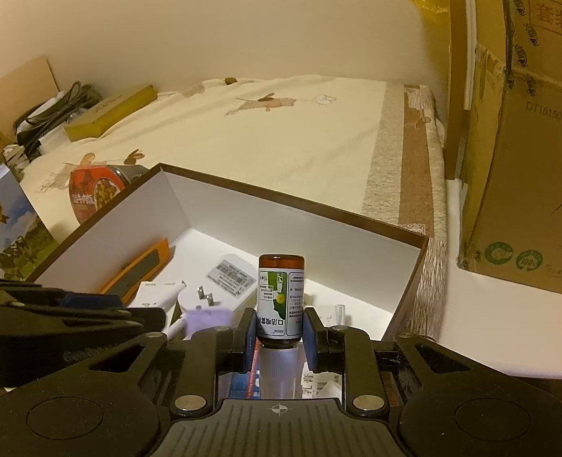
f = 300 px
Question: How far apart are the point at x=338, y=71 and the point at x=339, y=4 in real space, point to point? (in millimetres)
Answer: 226 mm

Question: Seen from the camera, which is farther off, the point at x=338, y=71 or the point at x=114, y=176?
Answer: the point at x=338, y=71

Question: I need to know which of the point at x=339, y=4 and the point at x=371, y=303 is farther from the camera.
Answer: the point at x=339, y=4

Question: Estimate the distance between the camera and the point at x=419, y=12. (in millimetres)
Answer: 620 mm

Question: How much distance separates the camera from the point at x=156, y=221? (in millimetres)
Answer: 398 mm

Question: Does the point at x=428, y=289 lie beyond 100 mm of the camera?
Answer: yep

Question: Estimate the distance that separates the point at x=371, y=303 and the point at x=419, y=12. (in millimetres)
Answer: 803 mm

